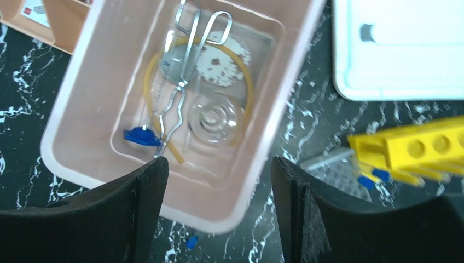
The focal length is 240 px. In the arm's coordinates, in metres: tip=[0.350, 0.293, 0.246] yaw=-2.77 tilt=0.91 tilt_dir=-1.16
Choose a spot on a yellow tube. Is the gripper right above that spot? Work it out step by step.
Yellow tube: pixel (181, 41)
Where the gripper would land: (230, 148)
Error right in the image ≈ -0.070 m
Error up in the image ≈ 0.158 m
Image right, in the arm's axes = (cos(yaw), sin(yaw)) = (cos(-2.77), sin(-2.77)) = (-0.932, -0.363)
Image up, in the arm's axes = (-sin(yaw), cos(yaw)) = (0.363, -0.932)
Move = error right · image right + error up · image up = -0.070 · (-0.932, -0.363) + 0.158 · (0.363, -0.932) = (0.123, -0.122) m
Goal = tip + move = (0.350, 0.293) + (0.123, -0.122) = (0.473, 0.171) m
Length of the move = √(0.123² + (-0.122)²) = 0.173 m
Lined up (within 0.02 m)? 0.173 ≥ 0.02, so no
